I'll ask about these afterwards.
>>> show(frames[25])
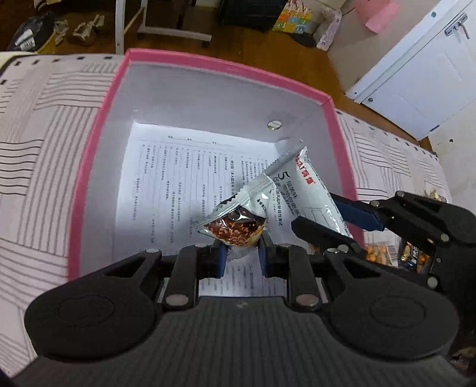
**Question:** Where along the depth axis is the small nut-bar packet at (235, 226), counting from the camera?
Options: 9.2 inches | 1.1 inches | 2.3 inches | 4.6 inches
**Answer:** 4.6 inches

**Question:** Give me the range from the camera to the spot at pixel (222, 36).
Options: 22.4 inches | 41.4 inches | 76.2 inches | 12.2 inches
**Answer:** 41.4 inches

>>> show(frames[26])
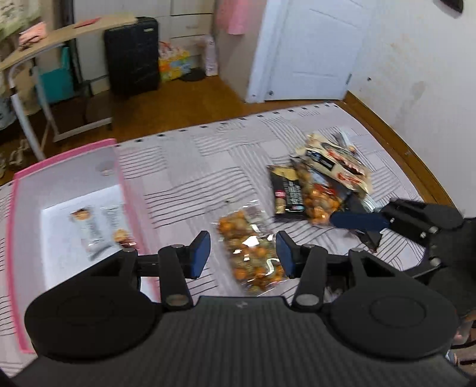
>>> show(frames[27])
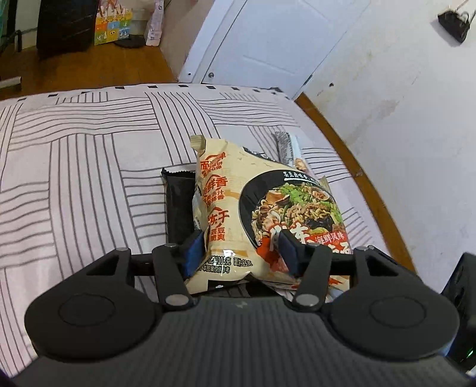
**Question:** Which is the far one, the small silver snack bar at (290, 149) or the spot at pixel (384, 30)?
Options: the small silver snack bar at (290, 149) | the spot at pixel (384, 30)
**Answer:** the spot at pixel (384, 30)

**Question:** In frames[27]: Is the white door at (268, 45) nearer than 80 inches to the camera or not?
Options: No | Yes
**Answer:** Yes

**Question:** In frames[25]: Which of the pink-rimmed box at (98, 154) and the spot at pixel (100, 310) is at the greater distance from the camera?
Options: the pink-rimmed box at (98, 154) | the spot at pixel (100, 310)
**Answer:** the pink-rimmed box at (98, 154)

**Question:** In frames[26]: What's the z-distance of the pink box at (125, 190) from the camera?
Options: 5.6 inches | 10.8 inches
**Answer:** 10.8 inches

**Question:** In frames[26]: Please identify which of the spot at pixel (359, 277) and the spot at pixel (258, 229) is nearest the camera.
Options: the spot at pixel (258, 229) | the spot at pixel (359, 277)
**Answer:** the spot at pixel (359, 277)

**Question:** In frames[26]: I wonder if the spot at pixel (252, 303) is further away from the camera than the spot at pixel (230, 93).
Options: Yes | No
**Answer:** No

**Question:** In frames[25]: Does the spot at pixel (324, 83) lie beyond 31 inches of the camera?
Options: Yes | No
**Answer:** Yes

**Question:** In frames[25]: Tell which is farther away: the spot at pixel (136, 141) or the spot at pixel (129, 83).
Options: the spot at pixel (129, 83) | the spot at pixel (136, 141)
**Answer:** the spot at pixel (136, 141)

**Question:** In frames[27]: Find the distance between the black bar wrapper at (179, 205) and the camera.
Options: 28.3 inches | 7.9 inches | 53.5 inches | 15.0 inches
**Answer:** 7.9 inches

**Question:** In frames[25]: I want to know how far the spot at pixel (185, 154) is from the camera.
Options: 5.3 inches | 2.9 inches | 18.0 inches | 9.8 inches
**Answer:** 9.8 inches

